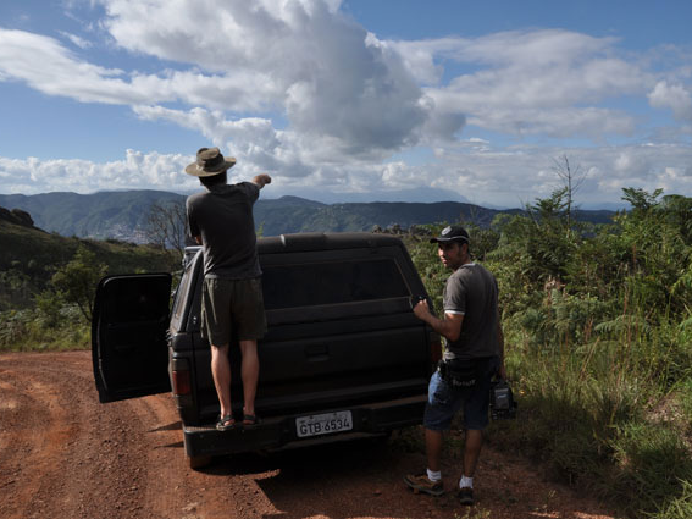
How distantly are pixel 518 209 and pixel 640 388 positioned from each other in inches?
211

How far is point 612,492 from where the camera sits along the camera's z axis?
3533 mm

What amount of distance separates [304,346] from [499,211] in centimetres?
654

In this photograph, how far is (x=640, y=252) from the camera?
21.4ft

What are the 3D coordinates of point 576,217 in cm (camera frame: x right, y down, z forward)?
(394, -71, 885)

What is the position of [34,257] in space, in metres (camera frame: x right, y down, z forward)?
(-40.98, -0.31, 69.16)

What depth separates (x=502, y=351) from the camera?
12.7ft

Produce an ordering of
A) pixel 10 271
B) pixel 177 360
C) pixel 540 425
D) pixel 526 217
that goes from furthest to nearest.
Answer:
pixel 10 271 → pixel 526 217 → pixel 540 425 → pixel 177 360

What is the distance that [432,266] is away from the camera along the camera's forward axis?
911 cm

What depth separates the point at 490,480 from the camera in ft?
13.2

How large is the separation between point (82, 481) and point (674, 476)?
461 centimetres

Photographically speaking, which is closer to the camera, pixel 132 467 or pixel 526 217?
pixel 132 467

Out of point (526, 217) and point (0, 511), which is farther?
point (526, 217)

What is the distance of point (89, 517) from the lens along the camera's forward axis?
3878 millimetres

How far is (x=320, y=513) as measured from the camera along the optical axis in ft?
12.0

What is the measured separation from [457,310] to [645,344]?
2.44 metres

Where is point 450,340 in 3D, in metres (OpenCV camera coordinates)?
(0.72, 0.56, 3.59)

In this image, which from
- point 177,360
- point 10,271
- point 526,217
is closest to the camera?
point 177,360

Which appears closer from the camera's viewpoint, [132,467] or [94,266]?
[132,467]

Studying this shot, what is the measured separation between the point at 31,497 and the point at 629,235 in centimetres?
709

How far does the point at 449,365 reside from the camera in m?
3.60

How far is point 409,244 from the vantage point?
10812 mm

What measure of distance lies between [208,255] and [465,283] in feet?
6.27
